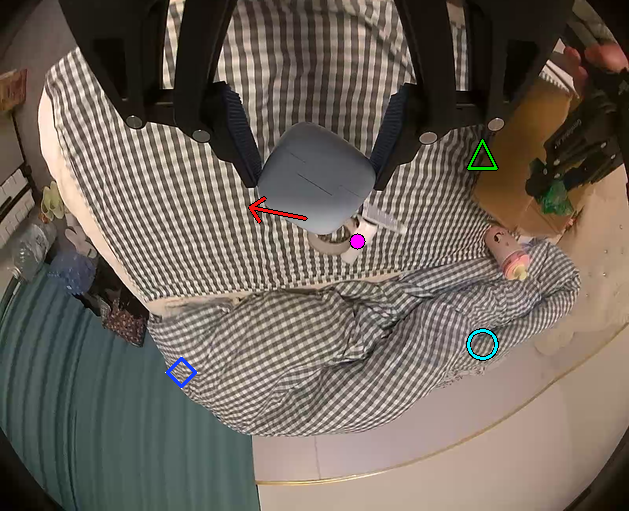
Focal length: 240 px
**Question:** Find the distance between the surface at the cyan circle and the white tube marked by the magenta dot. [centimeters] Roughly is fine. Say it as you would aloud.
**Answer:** Fifty-three centimetres.

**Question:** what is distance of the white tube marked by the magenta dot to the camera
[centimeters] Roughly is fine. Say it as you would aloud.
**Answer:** Forty-four centimetres.

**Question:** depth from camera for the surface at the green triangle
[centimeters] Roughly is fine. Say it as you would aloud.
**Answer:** Thirty-five centimetres.

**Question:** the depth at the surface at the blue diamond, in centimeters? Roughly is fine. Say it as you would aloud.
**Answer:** Forty-eight centimetres.

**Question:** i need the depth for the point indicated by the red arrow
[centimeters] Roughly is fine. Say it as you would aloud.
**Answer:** Thirty-nine centimetres.

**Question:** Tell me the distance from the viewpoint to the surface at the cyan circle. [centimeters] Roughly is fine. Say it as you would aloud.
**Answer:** Fifty-five centimetres.

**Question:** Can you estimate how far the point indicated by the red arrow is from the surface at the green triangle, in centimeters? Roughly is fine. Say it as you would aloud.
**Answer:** Forty-four centimetres.

